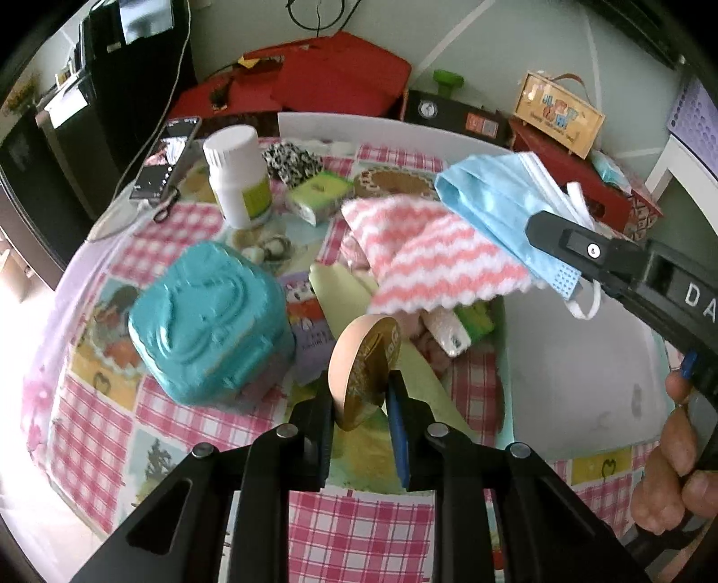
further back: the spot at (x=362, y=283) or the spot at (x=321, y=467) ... The spot at (x=362, y=283)
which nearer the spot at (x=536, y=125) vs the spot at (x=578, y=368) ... The spot at (x=578, y=368)
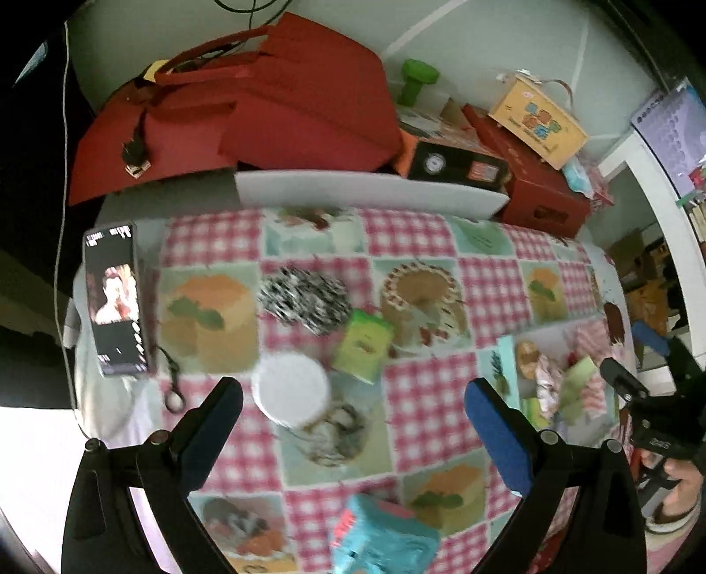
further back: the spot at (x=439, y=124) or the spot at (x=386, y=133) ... The spot at (x=439, y=124)
